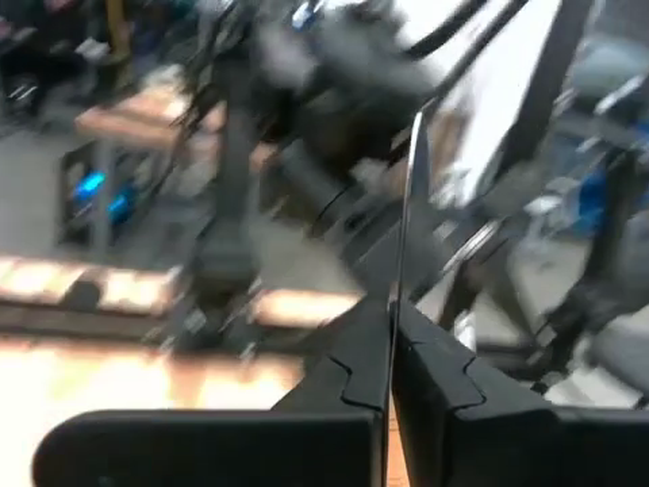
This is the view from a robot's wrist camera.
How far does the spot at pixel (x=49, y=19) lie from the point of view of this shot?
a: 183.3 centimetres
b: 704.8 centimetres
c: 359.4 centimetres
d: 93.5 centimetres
c
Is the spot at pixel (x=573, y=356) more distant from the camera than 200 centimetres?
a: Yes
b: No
b
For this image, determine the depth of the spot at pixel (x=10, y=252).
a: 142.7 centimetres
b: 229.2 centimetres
b
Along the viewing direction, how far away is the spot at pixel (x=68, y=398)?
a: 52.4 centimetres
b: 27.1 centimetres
a
